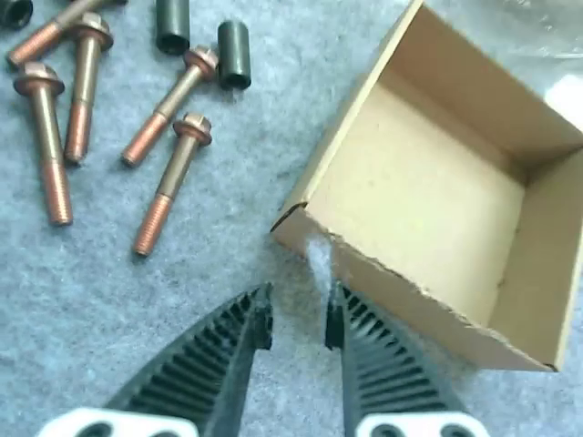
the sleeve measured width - 17 millimetres
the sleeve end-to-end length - 37 millimetres
